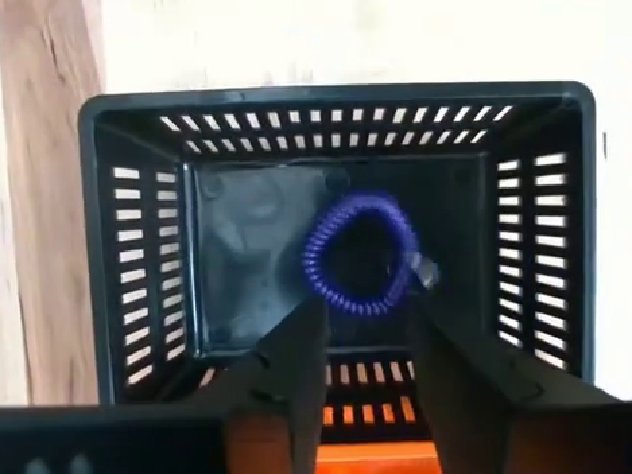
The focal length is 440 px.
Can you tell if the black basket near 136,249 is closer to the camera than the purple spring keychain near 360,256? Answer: yes
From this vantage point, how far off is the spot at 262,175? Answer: ~0.181 m
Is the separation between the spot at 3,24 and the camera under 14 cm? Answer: no
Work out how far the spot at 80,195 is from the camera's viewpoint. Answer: ~0.187 m
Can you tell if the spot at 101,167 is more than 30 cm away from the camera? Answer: no
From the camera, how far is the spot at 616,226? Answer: ~0.182 m
